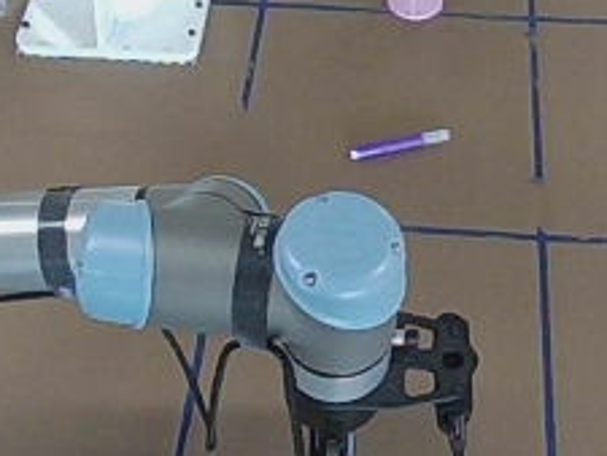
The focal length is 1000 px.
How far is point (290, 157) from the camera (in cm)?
131.3
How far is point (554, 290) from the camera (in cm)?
119.5
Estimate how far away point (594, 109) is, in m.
1.365
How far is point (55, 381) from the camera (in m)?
1.124
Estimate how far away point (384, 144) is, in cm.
132.1
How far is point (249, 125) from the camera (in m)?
1.347
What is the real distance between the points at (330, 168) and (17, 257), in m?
0.637
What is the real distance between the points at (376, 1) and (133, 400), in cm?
71.7
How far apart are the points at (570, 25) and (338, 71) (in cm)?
35.3
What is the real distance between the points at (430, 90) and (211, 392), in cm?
54.2
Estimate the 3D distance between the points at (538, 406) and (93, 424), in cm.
49.2
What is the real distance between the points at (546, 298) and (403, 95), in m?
0.368
